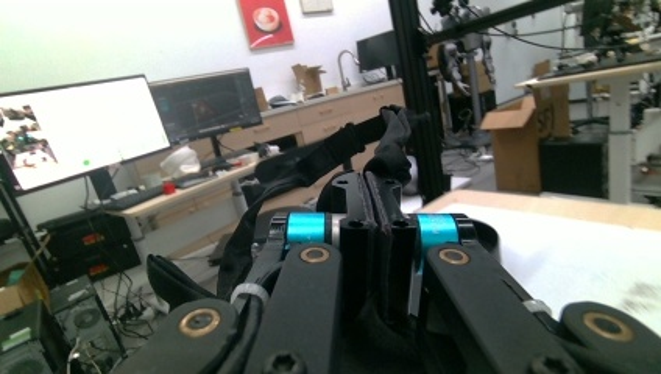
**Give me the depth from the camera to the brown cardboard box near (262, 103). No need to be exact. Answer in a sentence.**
That's 277 cm.

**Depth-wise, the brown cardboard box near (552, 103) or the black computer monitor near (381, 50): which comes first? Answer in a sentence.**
The brown cardboard box is the nearer one.

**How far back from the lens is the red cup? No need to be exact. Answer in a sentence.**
That's 134 cm.

